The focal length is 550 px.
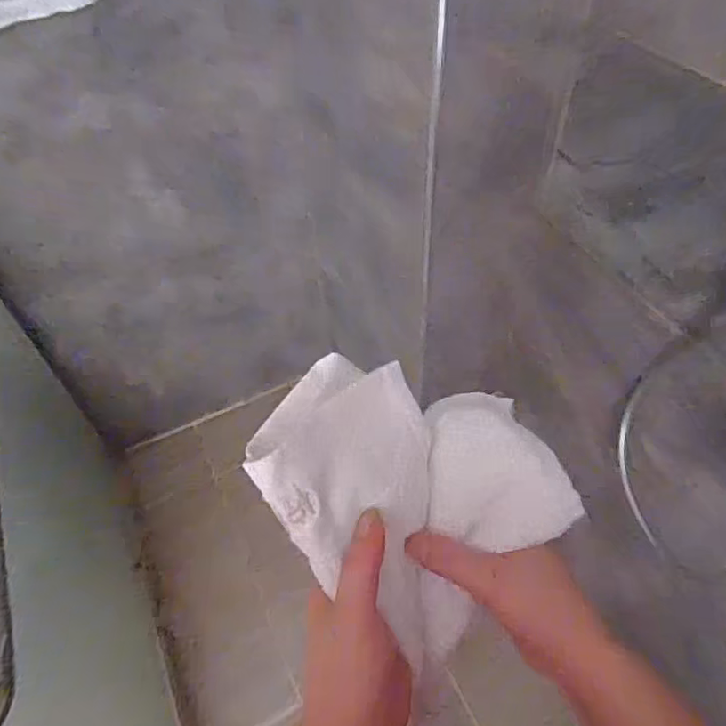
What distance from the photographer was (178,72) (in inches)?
39.72

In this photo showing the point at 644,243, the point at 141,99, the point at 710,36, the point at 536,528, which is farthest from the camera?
the point at 141,99

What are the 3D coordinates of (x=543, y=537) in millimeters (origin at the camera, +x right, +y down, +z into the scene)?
(111, 105, 336)

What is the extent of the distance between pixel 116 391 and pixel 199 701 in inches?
29.44

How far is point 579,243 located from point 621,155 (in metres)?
0.148

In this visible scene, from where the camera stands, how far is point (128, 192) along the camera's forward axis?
1.178m

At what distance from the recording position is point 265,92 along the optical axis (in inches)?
42.03

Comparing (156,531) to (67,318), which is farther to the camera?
(156,531)

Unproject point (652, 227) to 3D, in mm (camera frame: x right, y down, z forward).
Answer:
(379, -178, 681)

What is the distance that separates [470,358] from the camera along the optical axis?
1.043 metres

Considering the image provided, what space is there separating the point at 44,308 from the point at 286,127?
669mm

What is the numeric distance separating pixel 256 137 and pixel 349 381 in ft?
3.151

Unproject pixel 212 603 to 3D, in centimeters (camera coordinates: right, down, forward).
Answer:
(-35.1, 56.7, 140.5)

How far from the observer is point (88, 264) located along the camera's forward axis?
1.270 metres

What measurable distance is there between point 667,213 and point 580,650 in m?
0.550

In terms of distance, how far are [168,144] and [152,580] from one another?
3.288ft

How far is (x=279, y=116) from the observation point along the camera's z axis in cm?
110.9

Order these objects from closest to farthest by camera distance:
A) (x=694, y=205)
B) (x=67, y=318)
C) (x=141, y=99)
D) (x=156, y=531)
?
(x=694, y=205) → (x=141, y=99) → (x=67, y=318) → (x=156, y=531)

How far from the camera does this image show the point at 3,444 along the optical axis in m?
1.334

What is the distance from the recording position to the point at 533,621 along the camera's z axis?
0.334m

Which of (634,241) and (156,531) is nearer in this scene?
(634,241)

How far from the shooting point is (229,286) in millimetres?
1415
